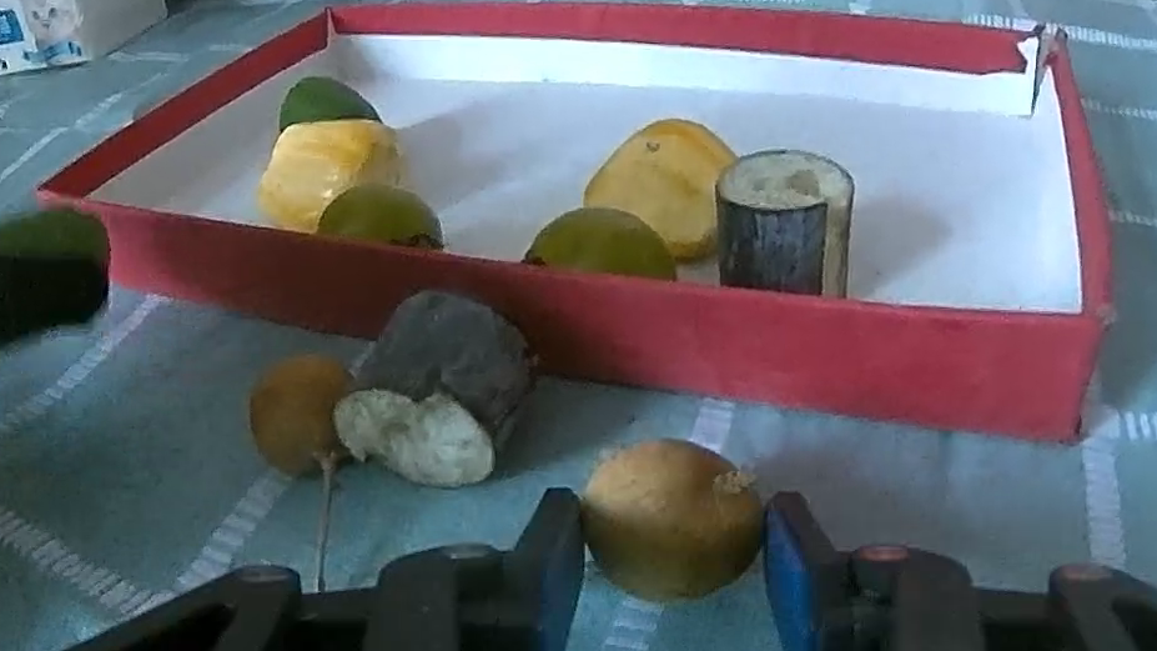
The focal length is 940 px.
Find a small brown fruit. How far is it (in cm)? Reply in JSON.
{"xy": [669, 515], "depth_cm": 13.6}
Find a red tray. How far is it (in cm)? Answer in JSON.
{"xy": [890, 362], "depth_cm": 19.6}
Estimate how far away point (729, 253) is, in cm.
23.4
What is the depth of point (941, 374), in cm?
19.4
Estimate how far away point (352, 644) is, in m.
0.08
